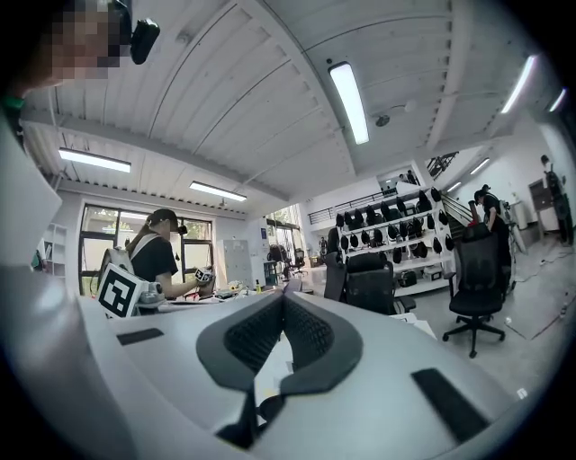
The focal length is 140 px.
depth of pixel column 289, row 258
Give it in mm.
5141 mm
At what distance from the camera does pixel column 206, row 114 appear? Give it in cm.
124.1 cm
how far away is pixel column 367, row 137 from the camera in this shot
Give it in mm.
1475 mm
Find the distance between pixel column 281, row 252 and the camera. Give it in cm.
494.0 cm
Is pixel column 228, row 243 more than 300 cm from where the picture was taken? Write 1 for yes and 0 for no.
1
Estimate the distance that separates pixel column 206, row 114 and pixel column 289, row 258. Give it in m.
4.815 m
